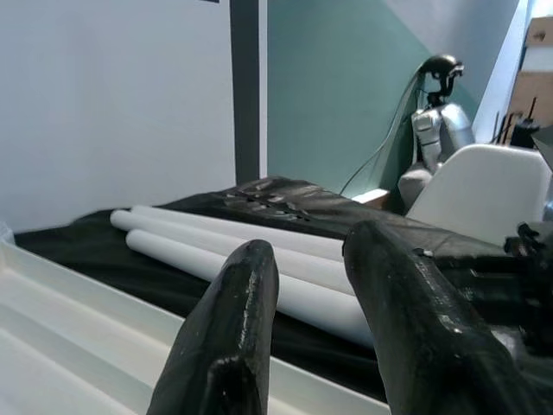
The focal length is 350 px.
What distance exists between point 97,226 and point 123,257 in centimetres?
10.9

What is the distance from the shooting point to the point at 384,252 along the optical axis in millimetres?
80

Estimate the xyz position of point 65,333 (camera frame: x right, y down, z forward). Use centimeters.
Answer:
(-16.0, 9.4, 26.0)

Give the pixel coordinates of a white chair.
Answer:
(485,182)

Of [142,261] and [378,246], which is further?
[142,261]

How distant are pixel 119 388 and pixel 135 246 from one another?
0.21m

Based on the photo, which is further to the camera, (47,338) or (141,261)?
(141,261)

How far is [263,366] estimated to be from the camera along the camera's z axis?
65 mm

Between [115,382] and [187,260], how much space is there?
0.15 metres

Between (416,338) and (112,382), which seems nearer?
(416,338)

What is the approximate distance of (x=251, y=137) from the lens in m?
0.77

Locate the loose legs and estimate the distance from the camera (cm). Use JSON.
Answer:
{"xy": [216, 237], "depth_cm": 39.4}

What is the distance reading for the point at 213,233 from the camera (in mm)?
403

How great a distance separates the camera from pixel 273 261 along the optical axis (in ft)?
0.30

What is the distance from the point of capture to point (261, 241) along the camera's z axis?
9.5 cm

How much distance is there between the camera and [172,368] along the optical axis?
6.0 centimetres

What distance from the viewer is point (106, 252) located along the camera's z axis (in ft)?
1.35

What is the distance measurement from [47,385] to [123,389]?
4.9cm

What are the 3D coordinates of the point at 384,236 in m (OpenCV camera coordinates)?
(0.026, 0.007, 0.087)
